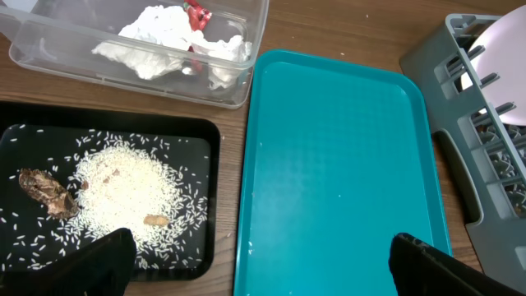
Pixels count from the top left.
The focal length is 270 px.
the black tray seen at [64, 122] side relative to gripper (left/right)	left
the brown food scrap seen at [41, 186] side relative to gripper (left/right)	left
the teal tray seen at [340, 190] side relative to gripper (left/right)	right
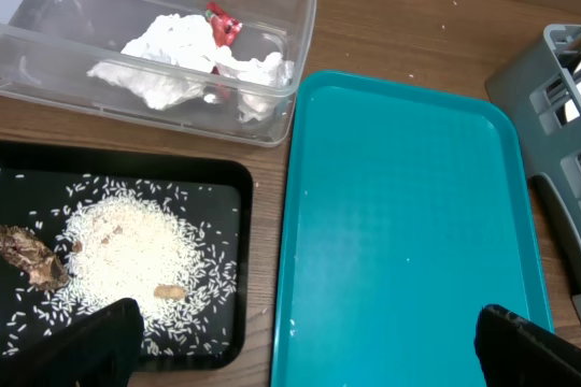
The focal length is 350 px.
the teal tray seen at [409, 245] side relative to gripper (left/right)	right
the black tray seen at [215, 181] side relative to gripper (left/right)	left
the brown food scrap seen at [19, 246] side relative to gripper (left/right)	left
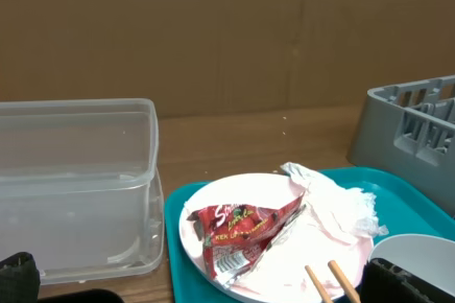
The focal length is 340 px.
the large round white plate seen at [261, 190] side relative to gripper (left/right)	right
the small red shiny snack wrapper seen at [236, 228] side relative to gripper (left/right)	right
